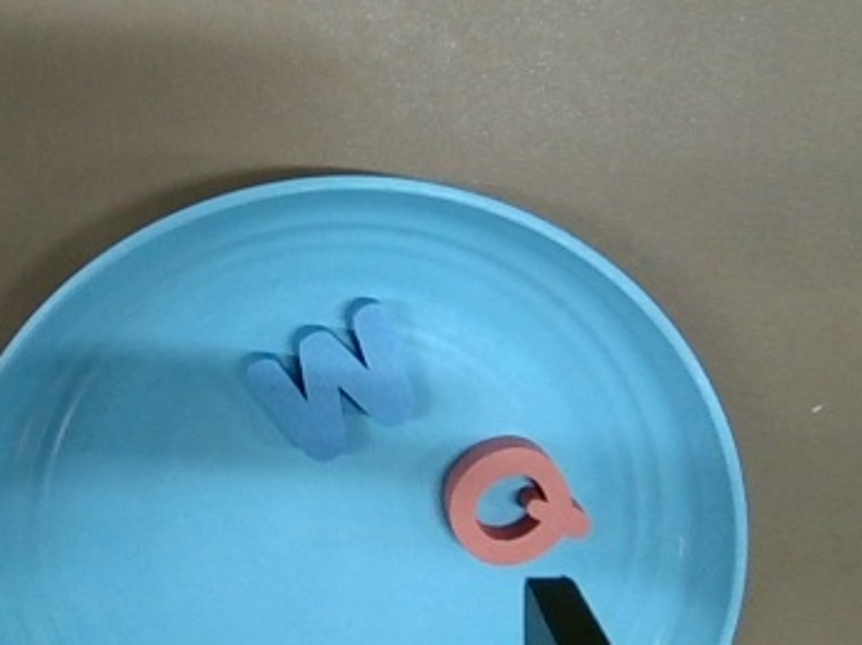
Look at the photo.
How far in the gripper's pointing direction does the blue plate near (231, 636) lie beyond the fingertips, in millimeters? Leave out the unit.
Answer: 88
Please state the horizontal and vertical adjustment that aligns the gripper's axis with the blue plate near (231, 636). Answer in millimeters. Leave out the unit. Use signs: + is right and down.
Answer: (-8, 56)
